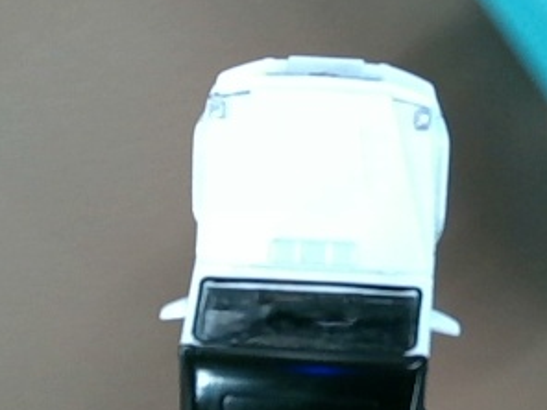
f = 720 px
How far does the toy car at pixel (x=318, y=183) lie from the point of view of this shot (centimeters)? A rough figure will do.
about 13 centimeters
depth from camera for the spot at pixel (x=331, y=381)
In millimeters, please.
about 119 millimeters
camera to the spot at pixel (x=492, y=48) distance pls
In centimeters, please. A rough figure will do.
about 26 centimeters
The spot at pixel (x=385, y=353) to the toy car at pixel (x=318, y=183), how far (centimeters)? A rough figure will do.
about 3 centimeters
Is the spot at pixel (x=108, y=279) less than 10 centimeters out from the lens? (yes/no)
no
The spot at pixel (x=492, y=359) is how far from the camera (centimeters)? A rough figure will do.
about 28 centimeters
